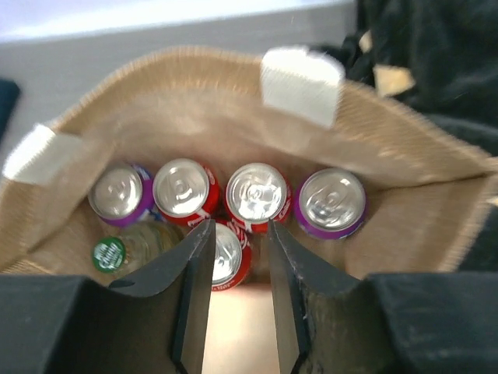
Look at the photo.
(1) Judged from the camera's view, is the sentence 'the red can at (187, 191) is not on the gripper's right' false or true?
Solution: true
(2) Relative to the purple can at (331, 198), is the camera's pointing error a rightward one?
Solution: no
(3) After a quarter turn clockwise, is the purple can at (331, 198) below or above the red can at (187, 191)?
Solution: below
